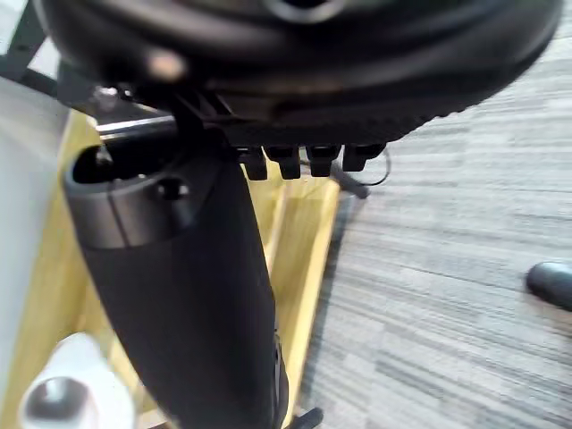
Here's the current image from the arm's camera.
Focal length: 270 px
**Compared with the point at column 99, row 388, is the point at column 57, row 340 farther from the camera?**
Yes.

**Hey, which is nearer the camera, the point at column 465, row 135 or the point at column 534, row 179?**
point at column 534, row 179

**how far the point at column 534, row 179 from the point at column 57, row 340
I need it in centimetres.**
84.1

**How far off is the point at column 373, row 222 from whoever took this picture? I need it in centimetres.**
65.0

